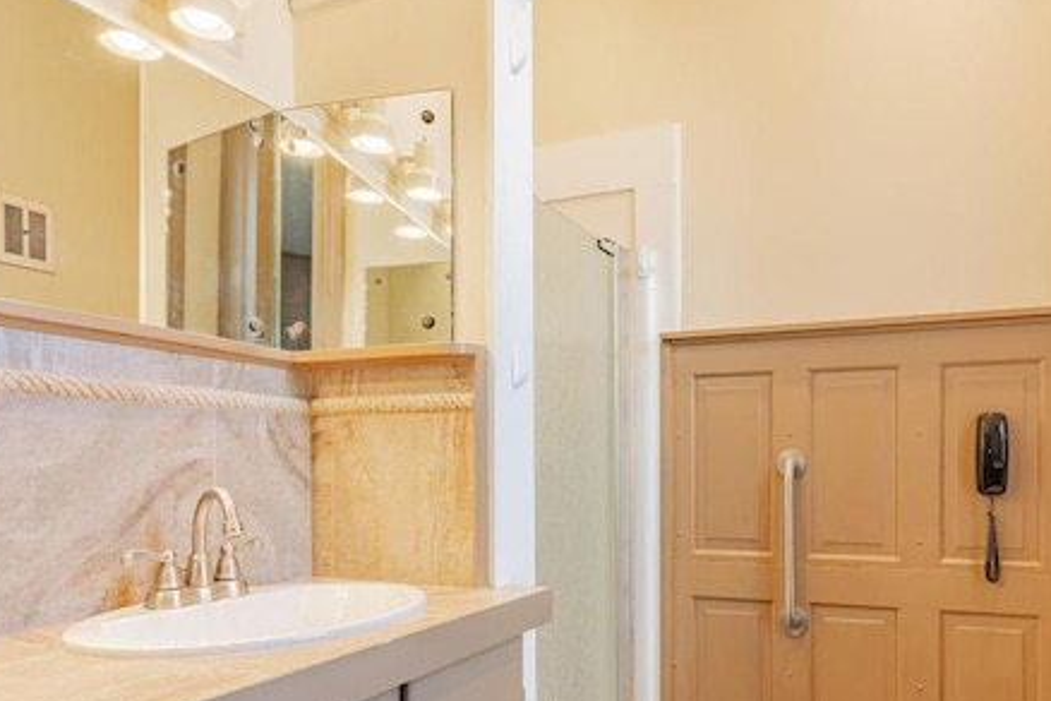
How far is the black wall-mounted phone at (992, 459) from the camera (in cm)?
206.8
